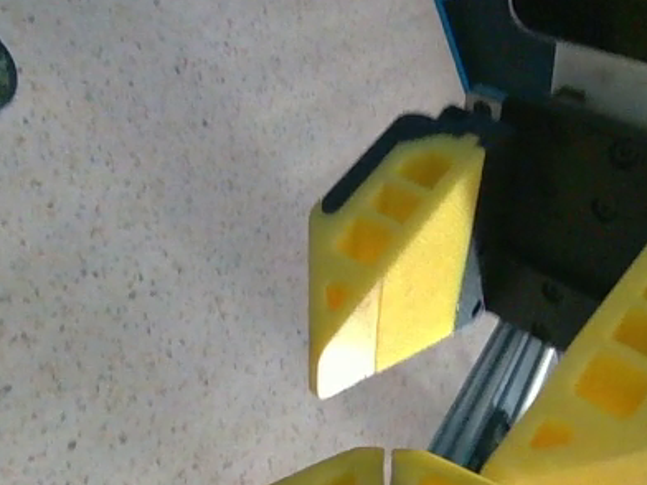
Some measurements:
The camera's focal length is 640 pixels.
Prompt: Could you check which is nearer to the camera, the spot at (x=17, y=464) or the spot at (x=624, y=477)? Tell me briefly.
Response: The spot at (x=624, y=477), I think.

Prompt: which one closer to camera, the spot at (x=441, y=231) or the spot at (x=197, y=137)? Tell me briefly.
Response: The spot at (x=441, y=231), it seems.

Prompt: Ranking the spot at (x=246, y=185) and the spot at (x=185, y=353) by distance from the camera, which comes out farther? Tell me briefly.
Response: The spot at (x=246, y=185) is the more distant one.

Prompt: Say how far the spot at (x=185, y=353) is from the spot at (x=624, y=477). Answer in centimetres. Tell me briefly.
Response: Close to 26 centimetres.

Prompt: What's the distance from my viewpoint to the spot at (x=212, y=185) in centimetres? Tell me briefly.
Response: I'd say 36 centimetres.

